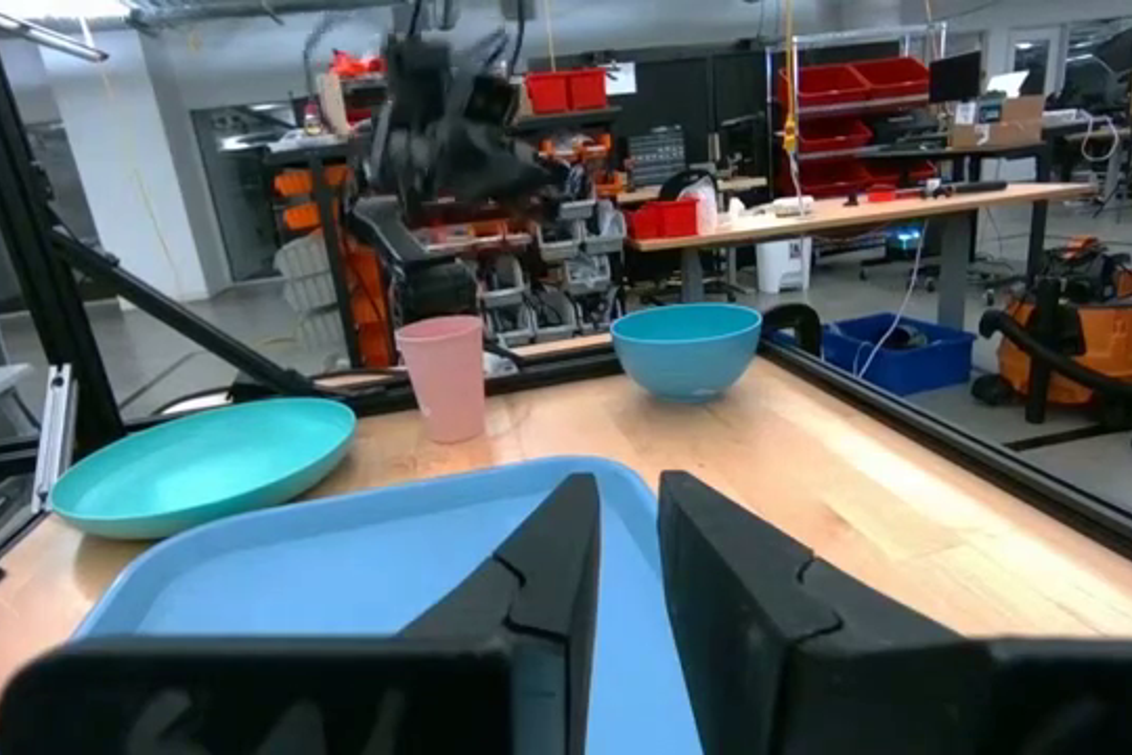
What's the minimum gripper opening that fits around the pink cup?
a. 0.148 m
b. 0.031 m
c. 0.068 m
c. 0.068 m
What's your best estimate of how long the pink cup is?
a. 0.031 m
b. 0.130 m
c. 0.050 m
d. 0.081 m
b. 0.130 m
